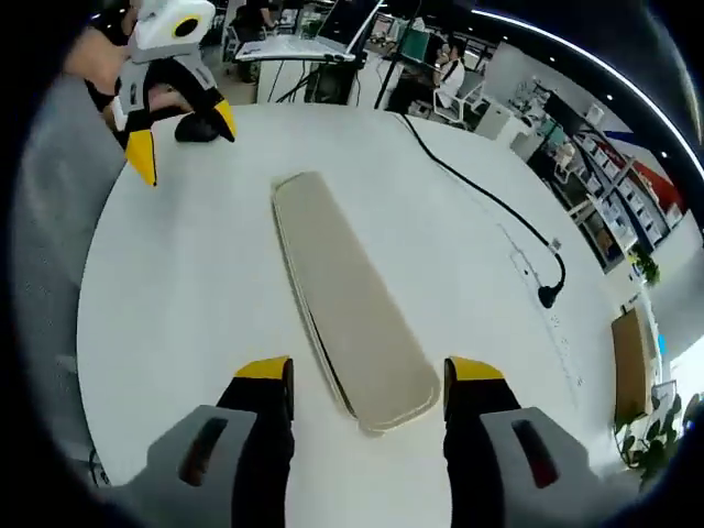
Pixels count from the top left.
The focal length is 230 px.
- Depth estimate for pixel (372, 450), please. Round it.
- 5 inches
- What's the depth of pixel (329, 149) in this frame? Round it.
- 13 inches
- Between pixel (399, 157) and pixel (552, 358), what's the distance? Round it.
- 16 inches
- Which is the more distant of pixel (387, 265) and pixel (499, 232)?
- Pixel (499, 232)
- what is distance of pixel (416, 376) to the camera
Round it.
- 5 inches
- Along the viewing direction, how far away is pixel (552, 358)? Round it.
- 9 inches
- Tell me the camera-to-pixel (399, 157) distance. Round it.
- 15 inches
